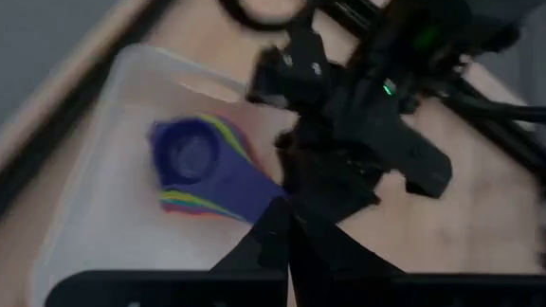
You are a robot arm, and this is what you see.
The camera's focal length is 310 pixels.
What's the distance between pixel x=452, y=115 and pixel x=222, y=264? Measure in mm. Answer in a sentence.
The estimated distance from pixel x=222, y=264 to pixel x=452, y=115 is 598 mm.
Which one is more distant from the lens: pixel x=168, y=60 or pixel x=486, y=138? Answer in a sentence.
Given pixel x=168, y=60 and pixel x=486, y=138, the farther one from the lens is pixel x=486, y=138.
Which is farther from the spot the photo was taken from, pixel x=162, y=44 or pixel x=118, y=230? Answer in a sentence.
Ranking pixel x=162, y=44 and pixel x=118, y=230 by depth, the farther comes out as pixel x=162, y=44.
